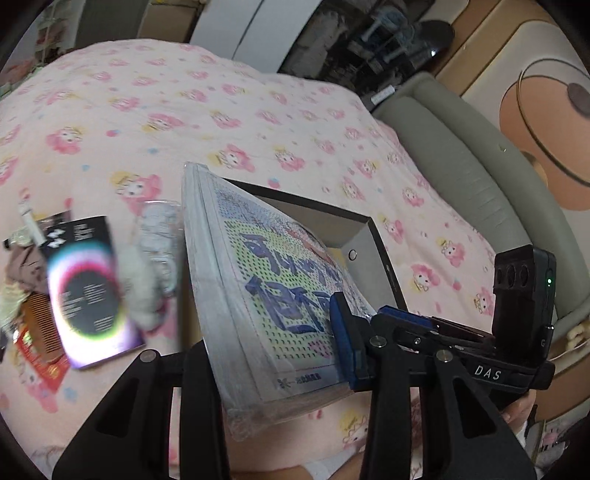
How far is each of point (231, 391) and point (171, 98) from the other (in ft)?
2.166

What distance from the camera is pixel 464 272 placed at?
480 millimetres

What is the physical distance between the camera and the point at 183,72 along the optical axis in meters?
0.555

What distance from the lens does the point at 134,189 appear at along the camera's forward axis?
11.47 inches

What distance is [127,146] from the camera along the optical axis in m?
0.319

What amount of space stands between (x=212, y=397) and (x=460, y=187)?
1.094 m

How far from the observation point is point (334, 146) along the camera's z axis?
2.299 feet

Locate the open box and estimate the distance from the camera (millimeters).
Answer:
(372, 236), 374 millimeters

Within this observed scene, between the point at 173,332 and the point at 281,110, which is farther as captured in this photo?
the point at 281,110

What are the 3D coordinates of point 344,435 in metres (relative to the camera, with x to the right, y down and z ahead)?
(0.075, 0.284, 0.239)

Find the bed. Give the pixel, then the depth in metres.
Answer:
(221, 110), 0.522 metres

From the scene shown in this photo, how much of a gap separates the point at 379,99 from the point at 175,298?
1494mm

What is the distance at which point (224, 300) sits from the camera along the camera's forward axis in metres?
0.086

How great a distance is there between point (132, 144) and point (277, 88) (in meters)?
0.684

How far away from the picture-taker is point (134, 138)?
0.335 meters

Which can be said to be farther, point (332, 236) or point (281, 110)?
point (281, 110)

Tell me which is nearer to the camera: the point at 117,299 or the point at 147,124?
the point at 117,299

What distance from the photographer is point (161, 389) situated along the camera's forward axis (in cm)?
5.9

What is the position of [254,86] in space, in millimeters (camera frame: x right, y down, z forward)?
(-146, -590, 706)
